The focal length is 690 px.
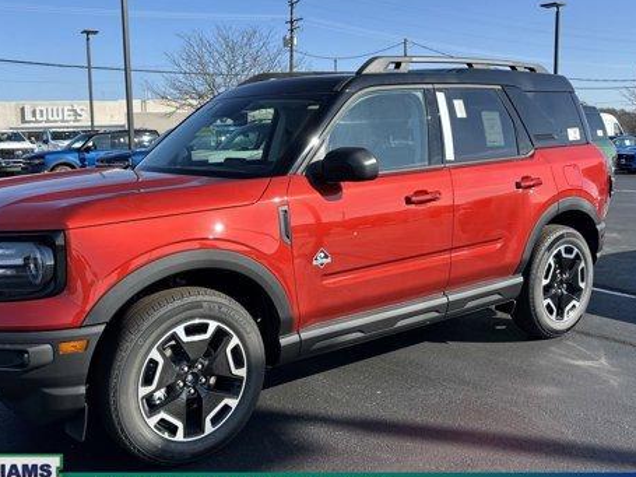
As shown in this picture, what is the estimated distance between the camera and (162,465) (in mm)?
3275

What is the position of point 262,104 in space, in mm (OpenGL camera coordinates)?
(-353, 846, -4340)

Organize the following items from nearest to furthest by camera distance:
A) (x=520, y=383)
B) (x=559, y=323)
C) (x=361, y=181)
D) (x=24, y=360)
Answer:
(x=24, y=360) < (x=361, y=181) < (x=520, y=383) < (x=559, y=323)

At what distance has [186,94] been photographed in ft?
125

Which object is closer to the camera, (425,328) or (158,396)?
(158,396)

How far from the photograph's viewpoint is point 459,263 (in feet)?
14.6

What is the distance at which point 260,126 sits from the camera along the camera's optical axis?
4194mm

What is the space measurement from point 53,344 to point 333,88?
2132mm

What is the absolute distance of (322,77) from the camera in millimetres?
4271

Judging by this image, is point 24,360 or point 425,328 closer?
point 24,360

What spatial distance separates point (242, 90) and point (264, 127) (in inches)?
25.0

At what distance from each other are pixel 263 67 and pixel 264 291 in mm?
35695

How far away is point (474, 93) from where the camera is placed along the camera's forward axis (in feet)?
15.5

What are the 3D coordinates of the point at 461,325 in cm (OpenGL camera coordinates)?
(117, -71, -574)

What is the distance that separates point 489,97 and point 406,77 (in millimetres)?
837

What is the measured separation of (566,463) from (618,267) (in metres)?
5.17

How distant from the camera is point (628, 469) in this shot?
341 centimetres

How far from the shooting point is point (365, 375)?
4564 mm

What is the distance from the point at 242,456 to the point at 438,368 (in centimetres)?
173

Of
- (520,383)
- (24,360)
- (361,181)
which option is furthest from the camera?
(520,383)

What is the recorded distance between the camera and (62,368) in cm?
293

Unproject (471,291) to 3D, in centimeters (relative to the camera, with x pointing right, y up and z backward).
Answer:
(101, -35, -461)
